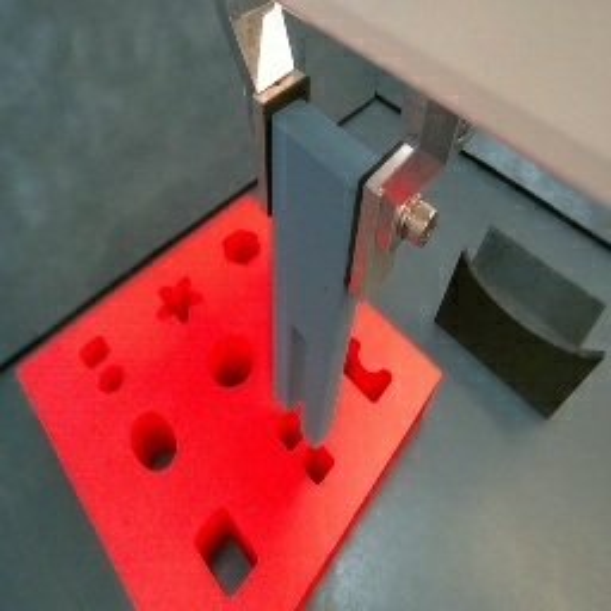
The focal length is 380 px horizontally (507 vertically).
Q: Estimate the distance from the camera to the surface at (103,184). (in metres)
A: 0.367 meters
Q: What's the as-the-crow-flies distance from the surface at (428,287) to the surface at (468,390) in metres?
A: 0.096 meters
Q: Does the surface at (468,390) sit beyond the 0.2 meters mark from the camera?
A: Yes
